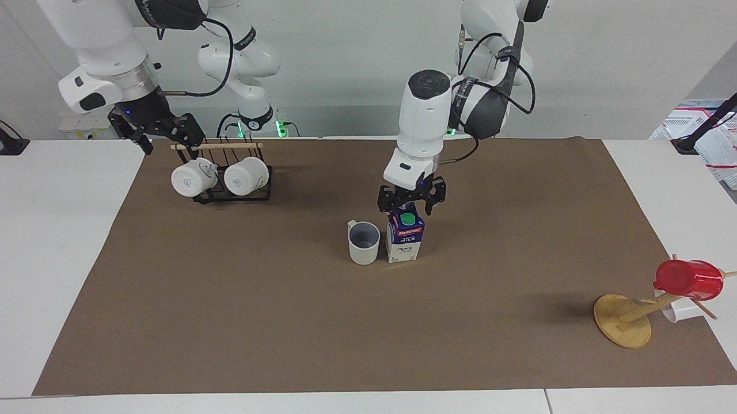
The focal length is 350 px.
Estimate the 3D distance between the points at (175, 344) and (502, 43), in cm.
96.4
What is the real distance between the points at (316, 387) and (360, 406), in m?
0.104
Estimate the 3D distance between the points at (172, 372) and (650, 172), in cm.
152.9
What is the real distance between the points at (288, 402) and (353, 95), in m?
1.474
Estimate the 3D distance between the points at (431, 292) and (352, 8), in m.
1.221
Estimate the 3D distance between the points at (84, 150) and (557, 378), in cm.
155.0
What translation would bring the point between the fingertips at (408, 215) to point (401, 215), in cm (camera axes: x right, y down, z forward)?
-1.9, 0.1, -1.1
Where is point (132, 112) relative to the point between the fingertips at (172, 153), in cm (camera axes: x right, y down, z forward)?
1.4, -4.3, -13.9
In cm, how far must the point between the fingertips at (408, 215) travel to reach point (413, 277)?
20.3
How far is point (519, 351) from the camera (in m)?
0.838
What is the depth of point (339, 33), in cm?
156.4
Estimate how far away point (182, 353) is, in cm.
82.1
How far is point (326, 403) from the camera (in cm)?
77.0
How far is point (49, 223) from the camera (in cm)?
101.4
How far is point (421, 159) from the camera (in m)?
0.648
